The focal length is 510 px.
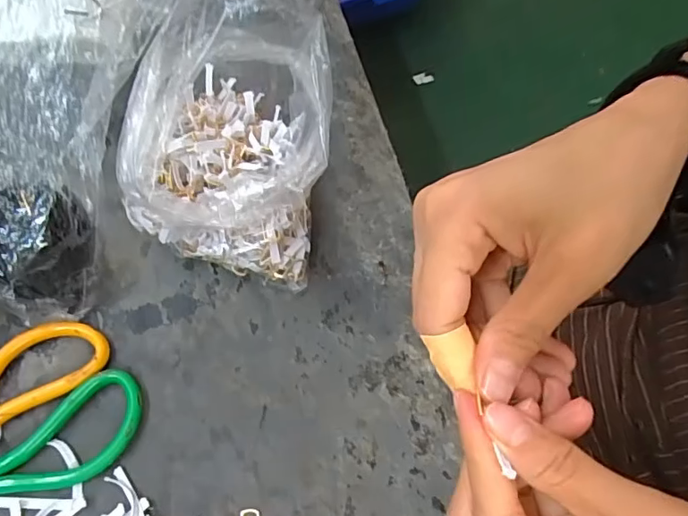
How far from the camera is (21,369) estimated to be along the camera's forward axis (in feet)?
1.024

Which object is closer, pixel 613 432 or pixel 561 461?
pixel 561 461

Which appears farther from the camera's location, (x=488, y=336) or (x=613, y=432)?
(x=613, y=432)

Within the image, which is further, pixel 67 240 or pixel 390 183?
pixel 390 183

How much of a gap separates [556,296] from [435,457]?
17.8 cm

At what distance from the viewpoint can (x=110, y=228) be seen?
36.3 cm

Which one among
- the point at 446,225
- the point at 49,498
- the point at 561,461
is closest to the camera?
the point at 561,461

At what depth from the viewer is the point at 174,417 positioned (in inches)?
12.12

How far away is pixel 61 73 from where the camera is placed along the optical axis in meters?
0.294

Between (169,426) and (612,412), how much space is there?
281mm

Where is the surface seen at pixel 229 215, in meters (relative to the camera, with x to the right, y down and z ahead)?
(-0.068, -0.024, 0.297)

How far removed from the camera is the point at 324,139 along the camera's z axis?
318 mm

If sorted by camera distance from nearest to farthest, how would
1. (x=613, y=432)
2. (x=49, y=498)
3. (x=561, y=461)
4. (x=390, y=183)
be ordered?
1. (x=561, y=461)
2. (x=49, y=498)
3. (x=613, y=432)
4. (x=390, y=183)

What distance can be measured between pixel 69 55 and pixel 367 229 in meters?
0.219

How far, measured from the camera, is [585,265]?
178 mm

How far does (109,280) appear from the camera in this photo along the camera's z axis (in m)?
0.347

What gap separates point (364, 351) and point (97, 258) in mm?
198

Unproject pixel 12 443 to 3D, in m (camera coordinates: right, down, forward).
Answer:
(-0.209, 0.116, 0.291)

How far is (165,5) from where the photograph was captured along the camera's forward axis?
358mm

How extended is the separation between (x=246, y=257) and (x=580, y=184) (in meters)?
0.214

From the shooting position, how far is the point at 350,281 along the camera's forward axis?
36.5 cm

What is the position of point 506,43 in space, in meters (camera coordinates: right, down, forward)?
(0.437, -0.580, 1.544)

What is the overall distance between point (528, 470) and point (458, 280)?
66mm
